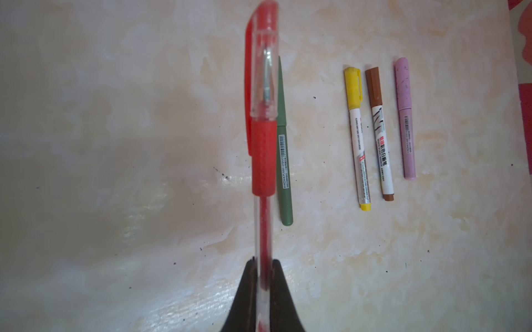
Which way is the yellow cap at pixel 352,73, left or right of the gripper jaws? right
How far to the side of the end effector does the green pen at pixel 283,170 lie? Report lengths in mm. right: 20 mm
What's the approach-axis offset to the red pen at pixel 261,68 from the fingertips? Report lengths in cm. ~1.3 cm
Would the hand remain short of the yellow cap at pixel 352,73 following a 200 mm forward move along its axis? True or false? false
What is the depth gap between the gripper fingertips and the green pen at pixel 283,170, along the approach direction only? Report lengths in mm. ~77 mm
